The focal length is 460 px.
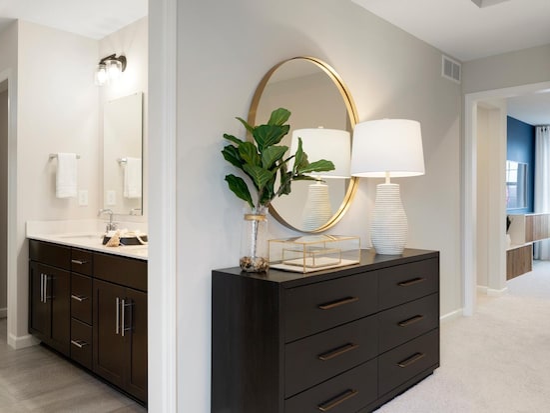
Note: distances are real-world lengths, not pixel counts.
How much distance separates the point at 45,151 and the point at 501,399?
3.51 meters

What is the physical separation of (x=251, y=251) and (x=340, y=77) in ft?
4.72

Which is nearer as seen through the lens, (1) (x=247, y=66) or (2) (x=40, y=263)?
(1) (x=247, y=66)

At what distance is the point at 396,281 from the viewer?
2.60m

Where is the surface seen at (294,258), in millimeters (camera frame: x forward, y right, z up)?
(2369, 102, -267)

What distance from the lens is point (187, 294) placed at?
209 cm

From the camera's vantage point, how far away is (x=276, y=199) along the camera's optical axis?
2509mm

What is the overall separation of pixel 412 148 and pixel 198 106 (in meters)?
1.35

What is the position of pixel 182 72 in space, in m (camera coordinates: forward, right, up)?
(2.07, -0.42, 0.61)

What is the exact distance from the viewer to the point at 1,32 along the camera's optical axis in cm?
368

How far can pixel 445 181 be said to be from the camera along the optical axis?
13.8 feet

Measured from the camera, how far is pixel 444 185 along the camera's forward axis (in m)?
4.18

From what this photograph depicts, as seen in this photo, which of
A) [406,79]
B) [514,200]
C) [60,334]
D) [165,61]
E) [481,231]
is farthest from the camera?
[514,200]

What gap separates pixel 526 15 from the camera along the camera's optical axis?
3369mm

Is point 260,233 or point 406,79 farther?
point 406,79

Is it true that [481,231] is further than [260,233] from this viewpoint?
Yes

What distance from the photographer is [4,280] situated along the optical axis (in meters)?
4.28

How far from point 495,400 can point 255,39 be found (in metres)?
2.35

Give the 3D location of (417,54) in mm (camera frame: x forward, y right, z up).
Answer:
(3861, 1187, 1263)

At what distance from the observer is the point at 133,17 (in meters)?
3.34

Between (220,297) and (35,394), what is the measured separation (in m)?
1.34

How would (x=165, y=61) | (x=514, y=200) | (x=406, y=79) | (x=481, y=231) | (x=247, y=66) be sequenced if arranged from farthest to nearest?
(x=514, y=200) → (x=481, y=231) → (x=406, y=79) → (x=247, y=66) → (x=165, y=61)

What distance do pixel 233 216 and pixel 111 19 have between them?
205 cm
